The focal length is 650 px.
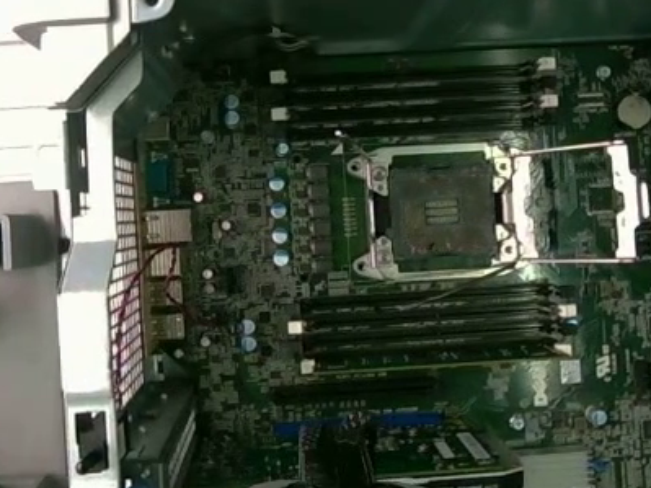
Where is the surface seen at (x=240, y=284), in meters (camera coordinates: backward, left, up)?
(-0.361, 0.047, -0.022)

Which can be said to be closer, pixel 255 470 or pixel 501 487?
pixel 501 487

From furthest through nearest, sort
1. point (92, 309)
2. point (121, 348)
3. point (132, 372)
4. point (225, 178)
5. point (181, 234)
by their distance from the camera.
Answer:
point (225, 178), point (181, 234), point (132, 372), point (121, 348), point (92, 309)

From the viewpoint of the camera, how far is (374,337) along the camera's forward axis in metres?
0.366

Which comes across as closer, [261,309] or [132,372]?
[132,372]

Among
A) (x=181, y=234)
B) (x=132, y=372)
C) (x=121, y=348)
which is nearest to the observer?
(x=121, y=348)

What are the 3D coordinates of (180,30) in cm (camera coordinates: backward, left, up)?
(-27.8, 6.4, 9.5)

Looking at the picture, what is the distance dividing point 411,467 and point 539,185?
0.560ft

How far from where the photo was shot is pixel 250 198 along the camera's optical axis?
1.177ft

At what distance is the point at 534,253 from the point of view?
0.360 m

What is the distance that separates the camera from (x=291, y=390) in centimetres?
36.2

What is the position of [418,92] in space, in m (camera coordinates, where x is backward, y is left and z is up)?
(-0.361, -0.052, 0.085)

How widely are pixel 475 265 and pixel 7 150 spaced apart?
0.279 m

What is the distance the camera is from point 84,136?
0.223 m

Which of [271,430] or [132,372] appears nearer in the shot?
[132,372]

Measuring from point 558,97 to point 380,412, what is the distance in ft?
0.672

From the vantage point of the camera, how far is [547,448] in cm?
37.7

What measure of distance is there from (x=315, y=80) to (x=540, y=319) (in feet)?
0.597

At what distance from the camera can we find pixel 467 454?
319 millimetres

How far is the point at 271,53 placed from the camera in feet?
1.122

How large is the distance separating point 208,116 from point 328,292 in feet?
0.391

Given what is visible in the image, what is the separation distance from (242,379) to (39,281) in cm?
13.0

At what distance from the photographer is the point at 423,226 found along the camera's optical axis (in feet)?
1.197
